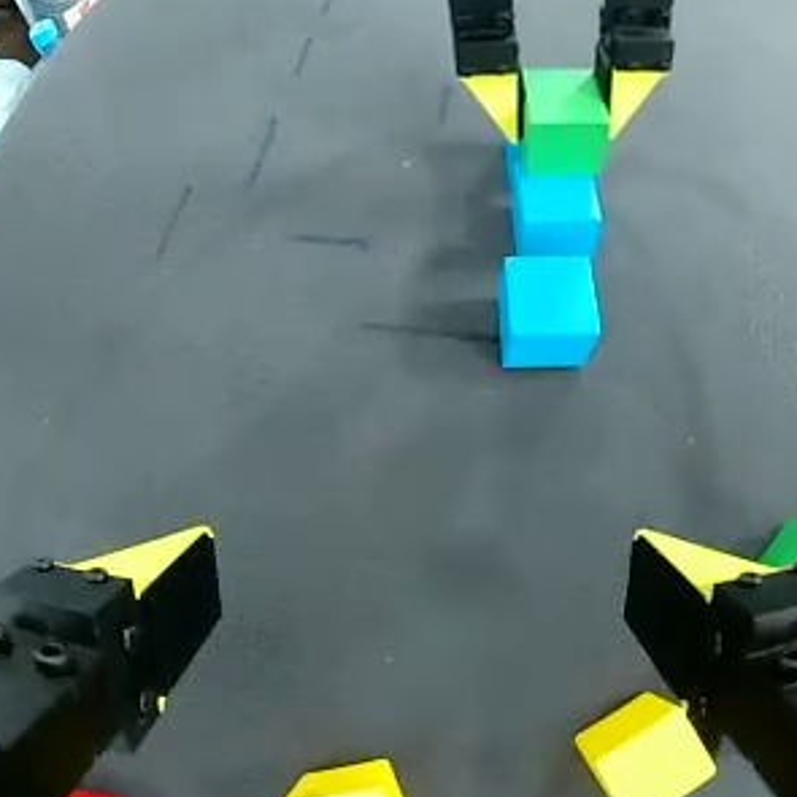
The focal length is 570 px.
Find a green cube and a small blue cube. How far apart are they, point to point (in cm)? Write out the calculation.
Green cube: at (566, 117), depth ≈ 18.3 cm
Small blue cube: at (547, 306), depth ≈ 18.4 cm
Gap across the image ≈ 6.7 cm
Depth gap = 18.4 - 18.3 = 0.1 cm
Distance = √(gap across the image² + depth gap²) = √(6.7² + 0.1²) = 6.7 cm
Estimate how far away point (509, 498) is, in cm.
18.7
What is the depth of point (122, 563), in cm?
8.5
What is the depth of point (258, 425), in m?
0.201
